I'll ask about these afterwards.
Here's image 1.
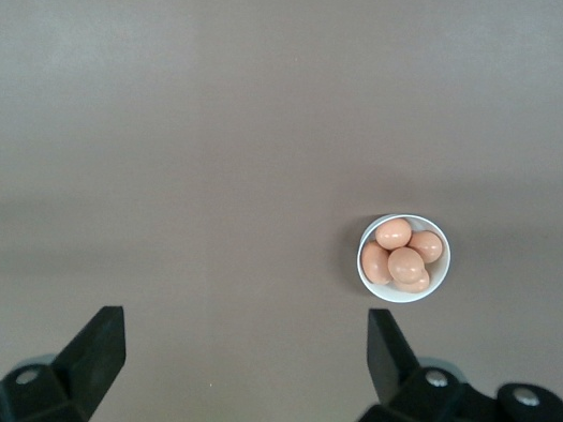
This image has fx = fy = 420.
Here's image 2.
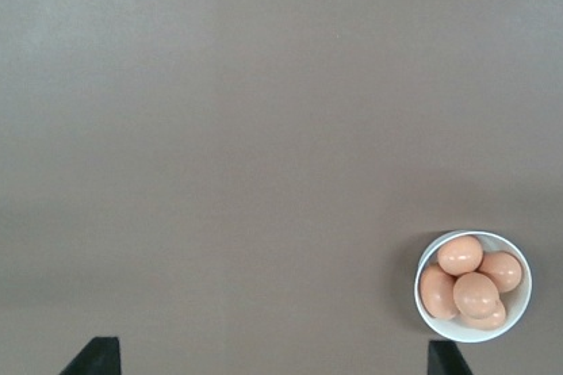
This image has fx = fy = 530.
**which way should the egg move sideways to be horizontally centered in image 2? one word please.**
left

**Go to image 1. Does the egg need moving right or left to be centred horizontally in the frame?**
left

